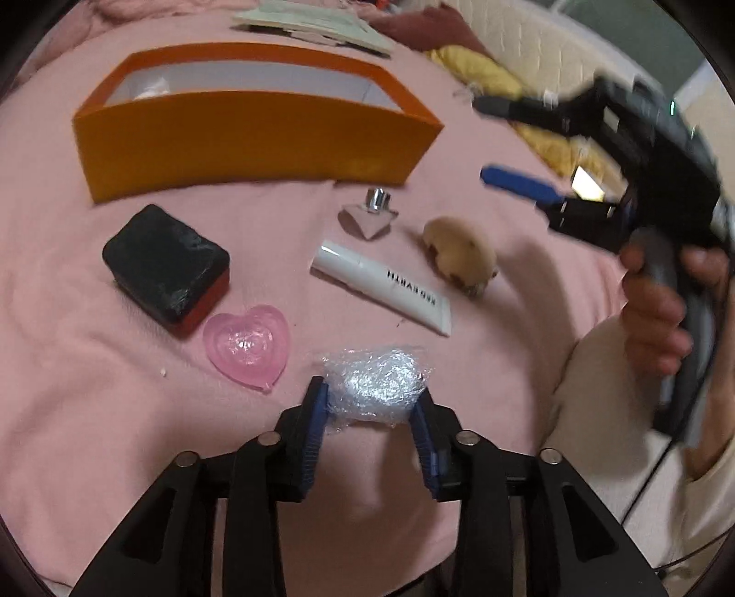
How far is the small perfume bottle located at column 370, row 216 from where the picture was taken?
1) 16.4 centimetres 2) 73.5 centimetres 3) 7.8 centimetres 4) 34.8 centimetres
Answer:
1)
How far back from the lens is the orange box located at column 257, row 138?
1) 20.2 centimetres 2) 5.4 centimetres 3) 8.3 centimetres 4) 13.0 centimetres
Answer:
4)
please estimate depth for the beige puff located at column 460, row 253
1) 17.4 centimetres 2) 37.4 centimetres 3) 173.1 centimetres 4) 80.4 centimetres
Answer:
1)
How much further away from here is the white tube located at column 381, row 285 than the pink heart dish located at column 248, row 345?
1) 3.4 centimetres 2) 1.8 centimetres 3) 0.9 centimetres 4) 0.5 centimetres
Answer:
1)
